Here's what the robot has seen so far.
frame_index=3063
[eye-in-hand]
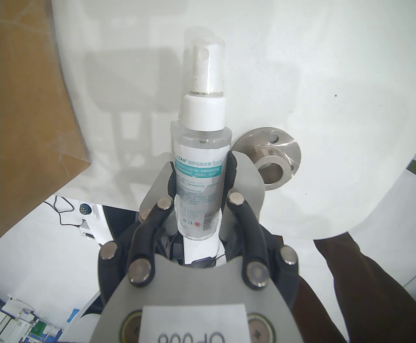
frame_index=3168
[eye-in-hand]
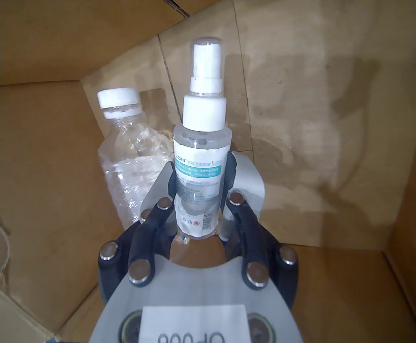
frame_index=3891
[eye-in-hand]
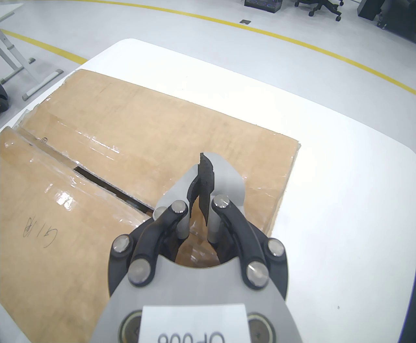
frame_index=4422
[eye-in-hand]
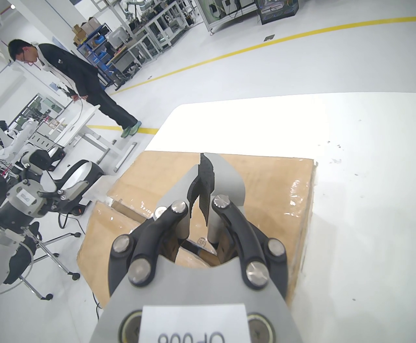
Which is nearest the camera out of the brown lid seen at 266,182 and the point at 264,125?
The brown lid seen at 266,182
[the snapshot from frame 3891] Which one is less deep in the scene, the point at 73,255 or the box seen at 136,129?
The point at 73,255
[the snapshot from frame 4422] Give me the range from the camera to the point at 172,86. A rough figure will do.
259 cm
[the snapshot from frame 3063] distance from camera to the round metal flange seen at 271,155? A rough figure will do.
11 cm
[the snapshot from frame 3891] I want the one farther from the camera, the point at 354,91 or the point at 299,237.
The point at 354,91
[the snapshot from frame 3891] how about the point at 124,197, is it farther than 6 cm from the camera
Yes
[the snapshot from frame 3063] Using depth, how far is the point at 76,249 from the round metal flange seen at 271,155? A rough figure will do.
182 cm
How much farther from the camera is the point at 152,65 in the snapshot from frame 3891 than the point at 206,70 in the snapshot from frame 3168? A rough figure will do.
40 cm
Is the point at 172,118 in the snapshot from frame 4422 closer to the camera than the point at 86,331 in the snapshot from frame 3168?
No
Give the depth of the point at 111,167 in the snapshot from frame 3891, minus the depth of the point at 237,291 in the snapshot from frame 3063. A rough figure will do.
9 cm
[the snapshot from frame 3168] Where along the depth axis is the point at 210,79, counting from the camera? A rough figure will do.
8 cm
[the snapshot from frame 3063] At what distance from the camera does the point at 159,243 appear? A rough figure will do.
7 cm
